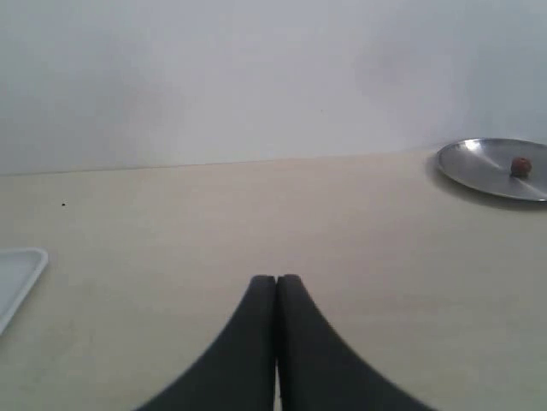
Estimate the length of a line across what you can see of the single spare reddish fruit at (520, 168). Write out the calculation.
Actual size: about 2.9 cm
Edges: (518, 178), (523, 157)
Apparent size = sqrt((523 - 518)^2 + (178 - 157)^2) = 22 px
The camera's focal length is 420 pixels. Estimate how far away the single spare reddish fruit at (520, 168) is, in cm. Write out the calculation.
Depth = focal length * actual size / apparent size = 420 * 2.9 / 22 = 55.4 cm
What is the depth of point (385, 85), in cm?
61.8
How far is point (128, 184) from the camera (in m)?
0.627
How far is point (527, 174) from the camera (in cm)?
57.0
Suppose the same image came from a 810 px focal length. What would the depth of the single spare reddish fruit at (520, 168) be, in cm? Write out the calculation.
Depth = focal length * actual size / apparent size = 810 * 2.9 / 22 = 106.8 cm
